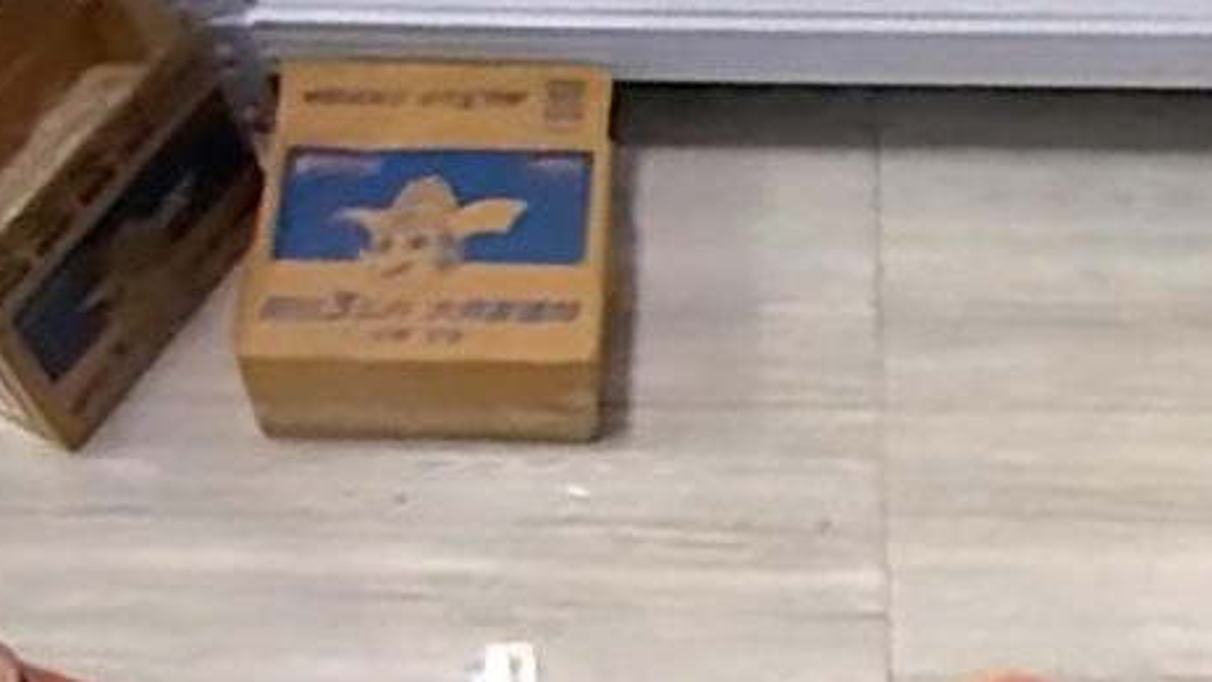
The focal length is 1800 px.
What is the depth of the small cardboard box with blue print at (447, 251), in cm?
108.5
